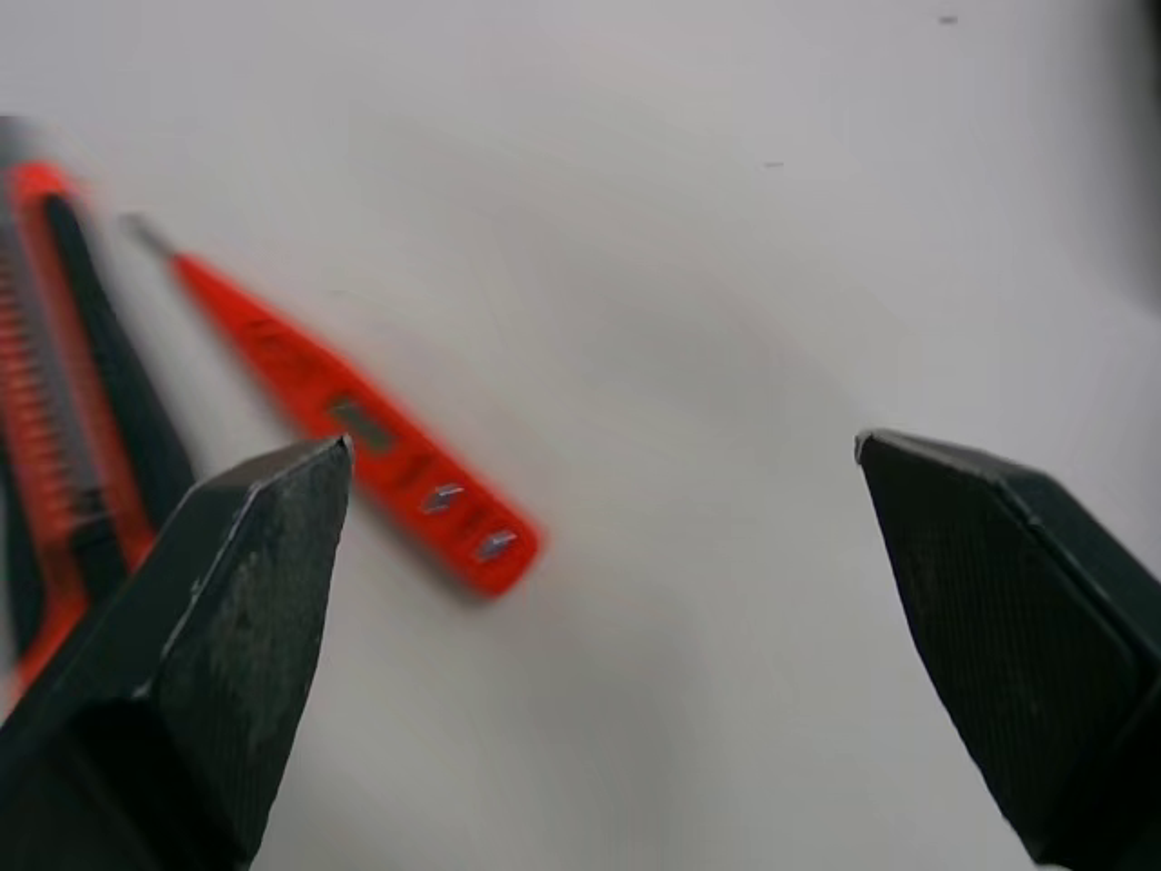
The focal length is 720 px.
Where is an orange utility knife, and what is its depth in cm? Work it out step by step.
Location: (441, 503)
Edges: (300, 424), (352, 366)
Apparent size = sqrt((352 - 300)**2 + (424 - 366)**2) = 78 px
Real size ~ 1.8 cm
Depth = focal length * real size / apparent size = 720 * 1.8 / 78 = 16.6 cm
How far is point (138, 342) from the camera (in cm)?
16.9
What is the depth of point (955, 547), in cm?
7.7
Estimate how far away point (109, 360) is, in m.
0.167
